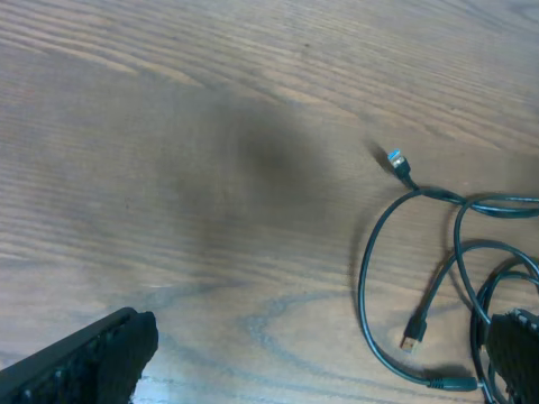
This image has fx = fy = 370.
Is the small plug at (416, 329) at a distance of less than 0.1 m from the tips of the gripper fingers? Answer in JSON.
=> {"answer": false}
